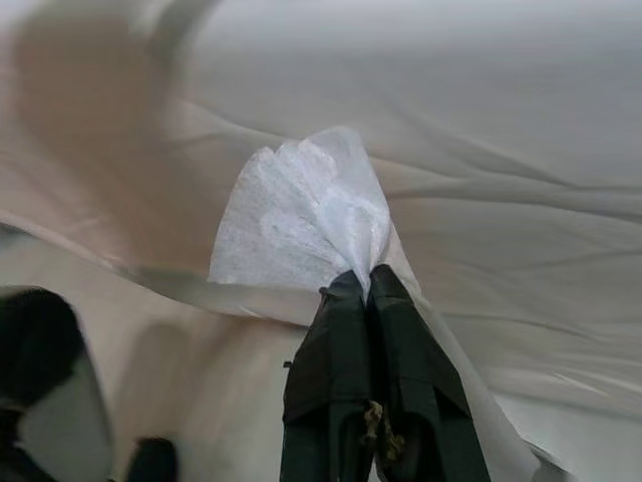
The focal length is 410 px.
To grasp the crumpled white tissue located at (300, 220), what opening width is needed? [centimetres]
About 4.4 cm.
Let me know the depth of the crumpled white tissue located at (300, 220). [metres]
I'd say 0.117 m.
